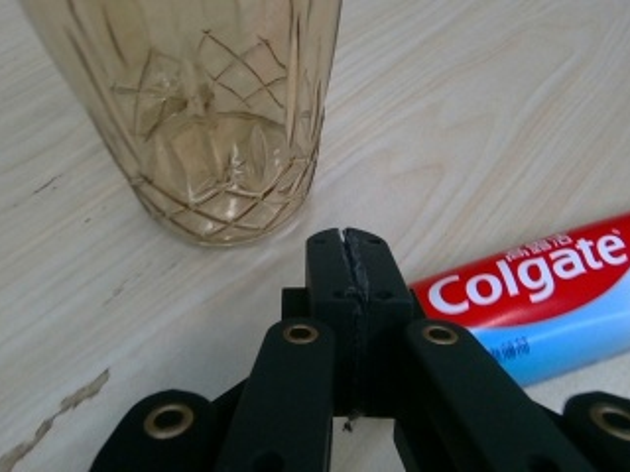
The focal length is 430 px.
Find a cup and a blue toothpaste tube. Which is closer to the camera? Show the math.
Cup: at (195, 73), depth ~ 10.2 cm
Blue toothpaste tube: at (611, 284), depth ~ 12.7 cm
Depths: 10.2 < 12.7
Closer to the camera: cup
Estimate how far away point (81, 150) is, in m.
0.180
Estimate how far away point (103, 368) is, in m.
0.139
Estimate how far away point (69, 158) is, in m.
0.178
